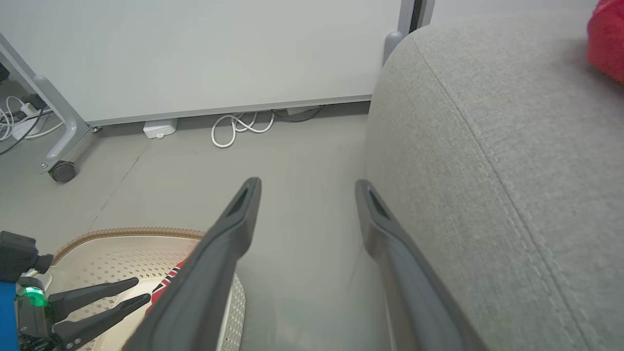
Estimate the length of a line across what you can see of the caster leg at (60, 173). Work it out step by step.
Physical size ≈ 6.7 cm
Edges: (54, 180), (73, 163)
Size in the image = sqrt((73 - 54)^2 + (180 - 163)^2) = 25 px
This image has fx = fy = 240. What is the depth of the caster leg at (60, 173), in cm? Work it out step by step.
Distance from the camera = focal length * physical size / size in the image = 240 * 6.7 / 25 = 64.3 cm
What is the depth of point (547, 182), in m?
0.120
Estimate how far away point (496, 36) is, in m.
0.220
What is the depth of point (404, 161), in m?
0.225
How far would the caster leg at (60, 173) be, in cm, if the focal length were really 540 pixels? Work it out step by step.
Distance from the camera = focal length * physical size / size in the image = 540 * 6.7 / 25 = 144.7 cm
